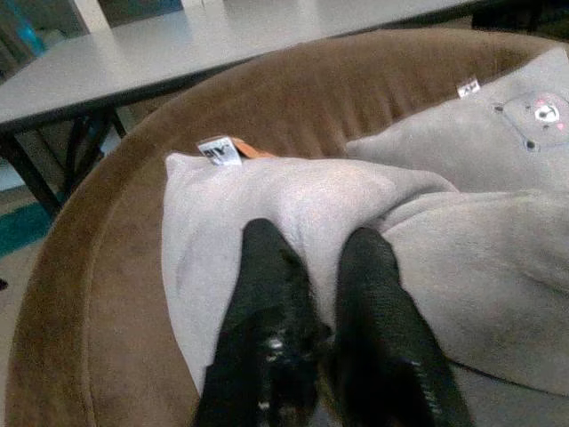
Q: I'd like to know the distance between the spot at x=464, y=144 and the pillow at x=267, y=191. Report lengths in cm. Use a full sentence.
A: Taking depth into account, the spot at x=464, y=144 and the pillow at x=267, y=191 are 33.8 centimeters apart.
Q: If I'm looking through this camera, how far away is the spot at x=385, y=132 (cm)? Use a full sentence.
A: The picture puts the spot at x=385, y=132 at a depth of 45.1 centimeters.
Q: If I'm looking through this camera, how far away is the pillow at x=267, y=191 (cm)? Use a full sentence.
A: The pillow at x=267, y=191 has a depth from the camera of 11.6 centimeters.
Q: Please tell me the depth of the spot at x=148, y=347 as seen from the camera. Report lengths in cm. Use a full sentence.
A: From where the picture was taken, the spot at x=148, y=347 is about 35.4 centimeters away.
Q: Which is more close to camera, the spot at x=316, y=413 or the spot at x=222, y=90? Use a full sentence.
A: Between the spot at x=316, y=413 and the spot at x=222, y=90, the lens is nearest to the spot at x=316, y=413.
